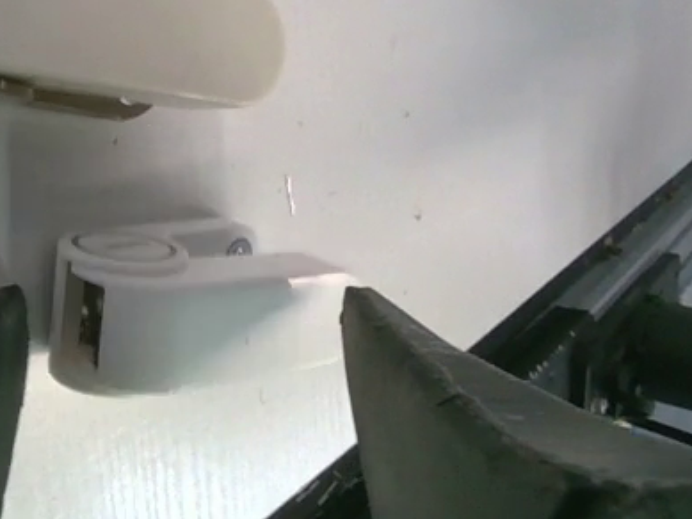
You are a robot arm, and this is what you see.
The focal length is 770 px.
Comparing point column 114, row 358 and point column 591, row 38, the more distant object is point column 591, row 38.
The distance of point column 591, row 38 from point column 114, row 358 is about 34.5 cm.
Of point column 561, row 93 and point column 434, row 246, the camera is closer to point column 434, row 246.
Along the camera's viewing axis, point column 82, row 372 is 13.6 cm out.
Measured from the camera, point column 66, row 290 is 13.7 cm away.
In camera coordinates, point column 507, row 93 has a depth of 33.2 cm.
